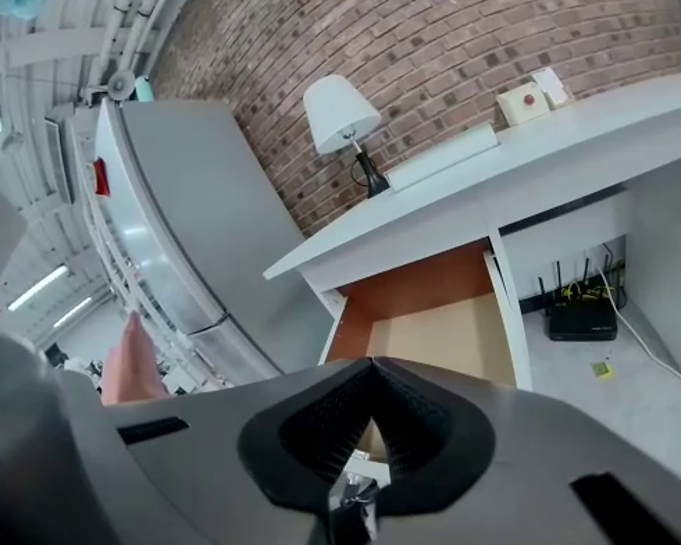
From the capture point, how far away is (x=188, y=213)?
55.9cm

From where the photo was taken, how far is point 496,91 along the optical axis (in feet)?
1.262

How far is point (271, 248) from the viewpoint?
0.774 metres

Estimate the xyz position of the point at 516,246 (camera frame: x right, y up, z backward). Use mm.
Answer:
(568, 76, -532)

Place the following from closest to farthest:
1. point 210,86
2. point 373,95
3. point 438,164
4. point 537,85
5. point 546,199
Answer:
point 546,199, point 438,164, point 537,85, point 373,95, point 210,86

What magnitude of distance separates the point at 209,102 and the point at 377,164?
765 mm

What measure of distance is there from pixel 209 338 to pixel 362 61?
104.1cm

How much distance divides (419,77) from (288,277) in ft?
2.718

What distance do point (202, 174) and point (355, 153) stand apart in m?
0.537

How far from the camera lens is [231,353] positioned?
625 millimetres

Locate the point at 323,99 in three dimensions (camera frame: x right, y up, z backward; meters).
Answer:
(-0.060, 0.433, -0.435)

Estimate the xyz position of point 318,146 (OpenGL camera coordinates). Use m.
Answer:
(-0.066, 0.329, -0.502)

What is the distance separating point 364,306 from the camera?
0.410 m

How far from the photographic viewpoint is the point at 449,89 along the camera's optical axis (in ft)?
1.472

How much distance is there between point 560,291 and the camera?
534 mm

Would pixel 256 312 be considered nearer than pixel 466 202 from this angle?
No

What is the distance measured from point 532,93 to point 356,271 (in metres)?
0.641

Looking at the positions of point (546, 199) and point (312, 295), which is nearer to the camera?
point (546, 199)

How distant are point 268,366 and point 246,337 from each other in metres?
0.114

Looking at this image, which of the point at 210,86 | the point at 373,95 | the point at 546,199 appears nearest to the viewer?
the point at 546,199

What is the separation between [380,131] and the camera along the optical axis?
61.6cm

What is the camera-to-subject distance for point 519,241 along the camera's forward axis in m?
0.518

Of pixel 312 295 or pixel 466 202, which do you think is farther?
pixel 312 295
